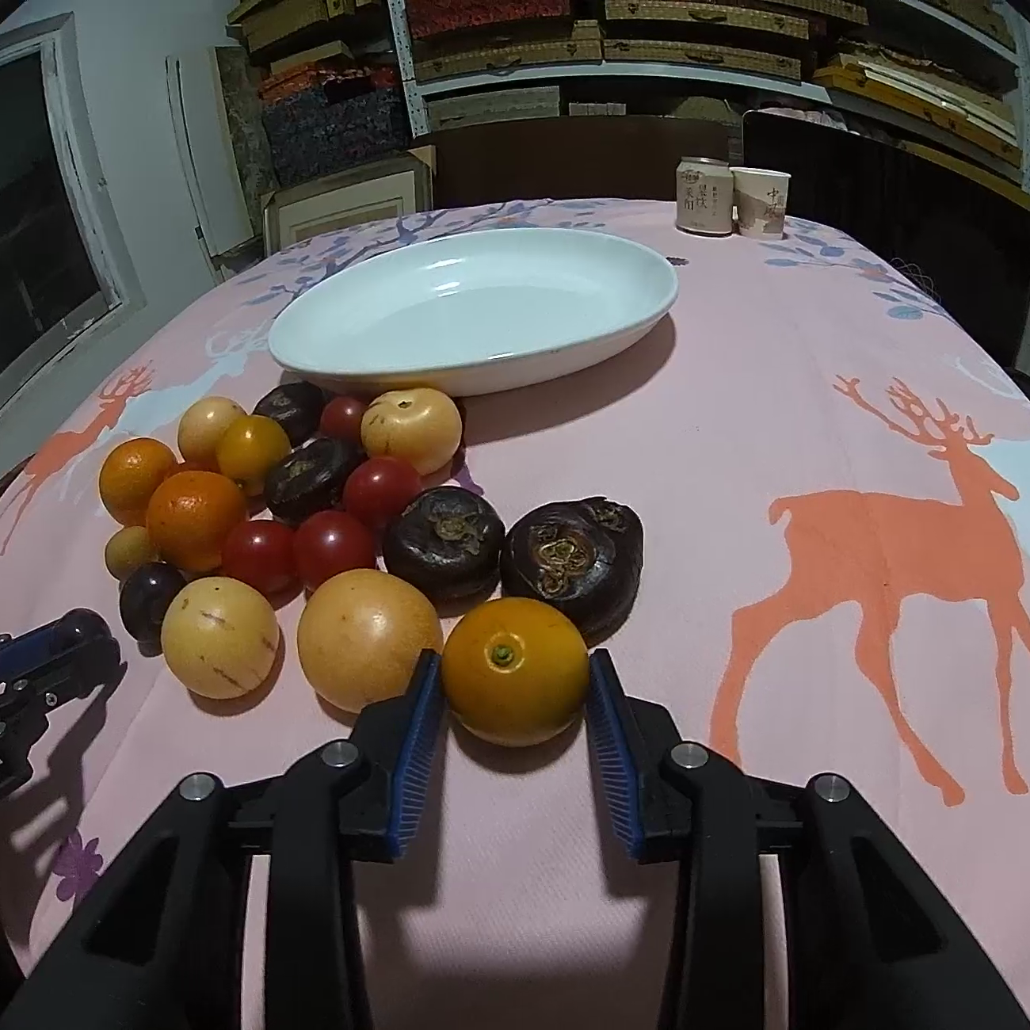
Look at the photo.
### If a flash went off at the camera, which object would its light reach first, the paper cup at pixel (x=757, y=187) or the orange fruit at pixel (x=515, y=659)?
the orange fruit

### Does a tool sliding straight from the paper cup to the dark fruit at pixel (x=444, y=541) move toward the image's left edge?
yes

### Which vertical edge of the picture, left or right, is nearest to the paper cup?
right

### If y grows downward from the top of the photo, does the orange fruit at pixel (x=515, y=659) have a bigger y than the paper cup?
yes

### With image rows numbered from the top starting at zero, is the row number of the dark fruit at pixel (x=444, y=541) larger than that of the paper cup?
yes

